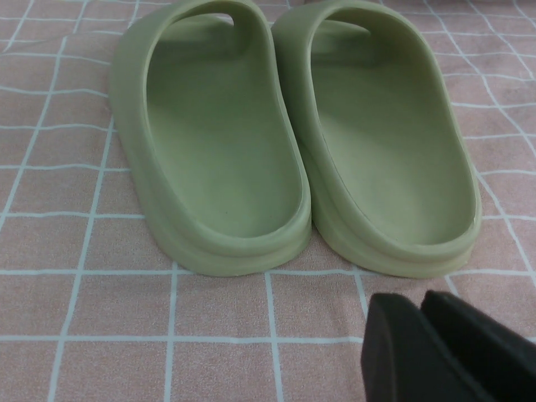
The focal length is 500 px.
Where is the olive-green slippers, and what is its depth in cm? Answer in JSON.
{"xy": [290, 140], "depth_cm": 28.0}
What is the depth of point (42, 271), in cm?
25.6
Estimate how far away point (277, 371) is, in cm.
22.4
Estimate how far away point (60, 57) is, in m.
0.402
